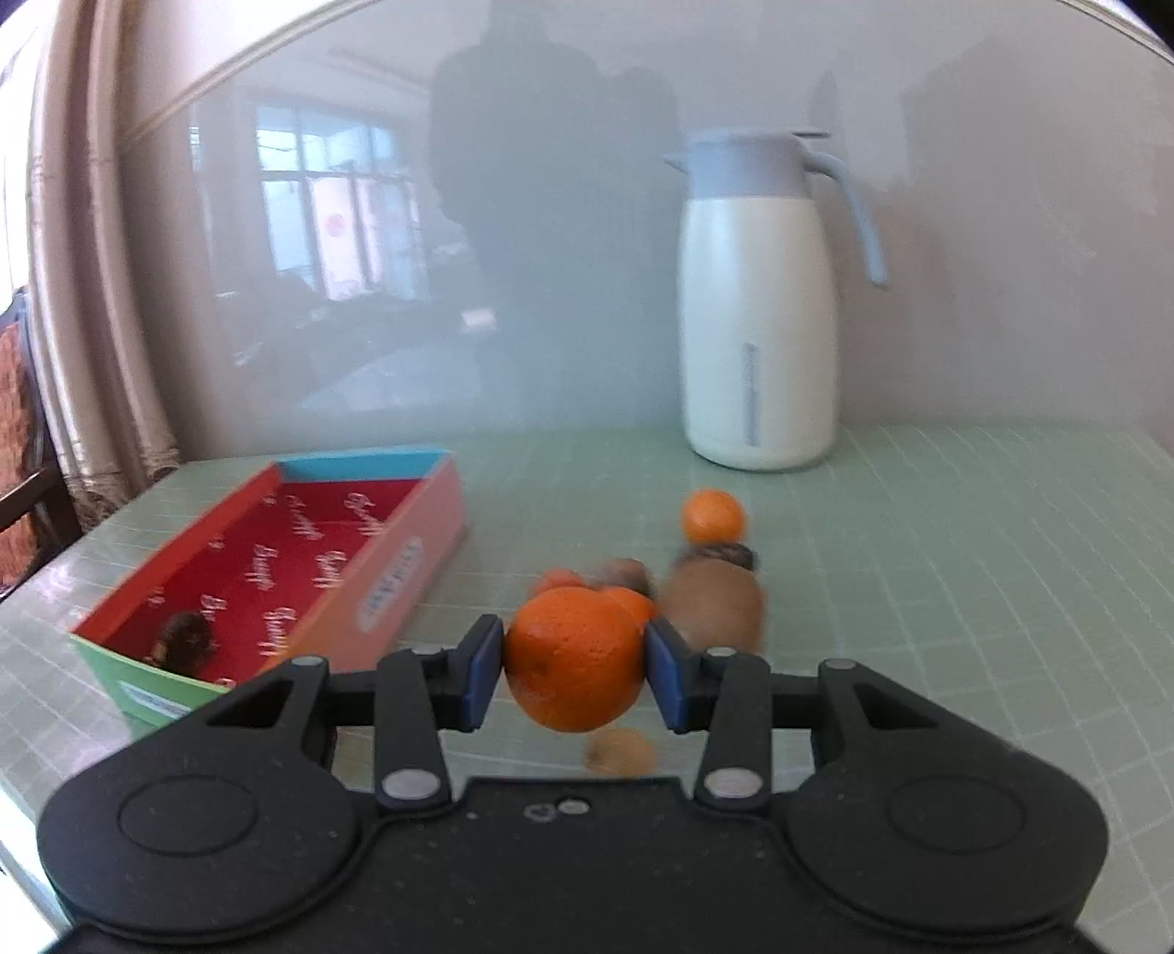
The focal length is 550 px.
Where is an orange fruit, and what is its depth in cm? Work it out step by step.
Pixel: (711, 514)
Endpoints: (681, 519), (743, 512)
Size in the image = √((743 − 681)² + (519 − 512)²) = 62 px
Real size ≈ 3.6 cm
Distance from the camera = focal length × real size ÷ size in the image = 550 × 3.6 ÷ 62 = 31.9 cm
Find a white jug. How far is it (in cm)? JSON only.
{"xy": [760, 316], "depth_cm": 34.7}
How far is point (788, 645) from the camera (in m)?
0.237
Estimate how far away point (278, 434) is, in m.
0.627
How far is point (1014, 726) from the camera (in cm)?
15.9
